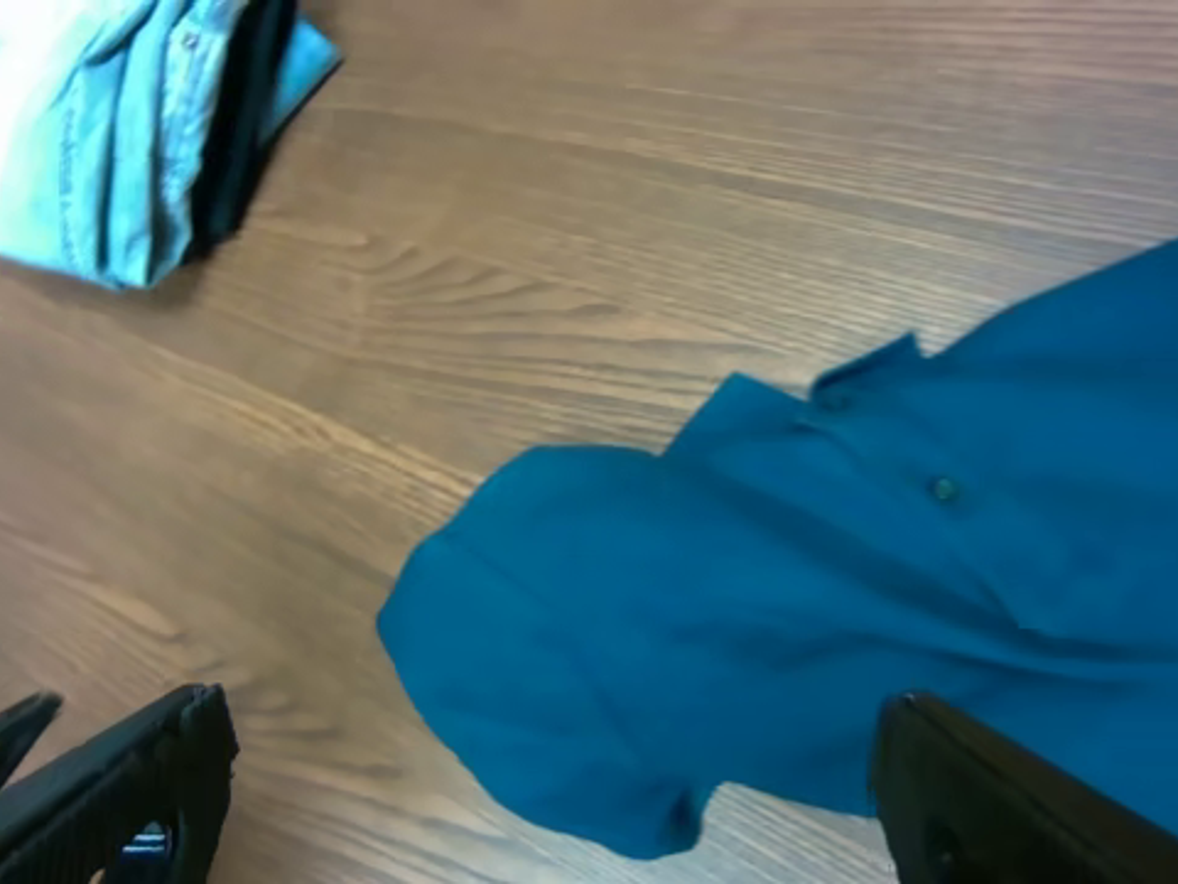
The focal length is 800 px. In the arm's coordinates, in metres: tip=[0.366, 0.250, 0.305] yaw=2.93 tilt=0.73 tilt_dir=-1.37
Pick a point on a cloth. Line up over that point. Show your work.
Cloth: at (1012, 529)
Spot straight below the gripper: (760, 659)
Gap right in the image ≈ 0.099 m
Gap up in the image ≈ 0.051 m
Image right, in the arm's axes = (cos(yaw), sin(yaw)) = (cos(2.93), sin(2.93)) = (-0.978, 0.210)
Image up, in the arm's axes = (-sin(yaw), cos(yaw)) = (-0.210, -0.978)
Move = gap right × image right + gap up × image up = 0.099 × (-0.978, 0.210) + 0.051 × (-0.210, -0.978) = (-0.108, -0.029) m
Target = tip + move = (0.366, 0.250) + (-0.108, -0.029) = (0.258, 0.221) m
Distance to move = √((-0.108)² + (-0.029)²) = 0.112 m
Already lined up (within 0.02 m)? 0.112 ≥ 0.02, so no
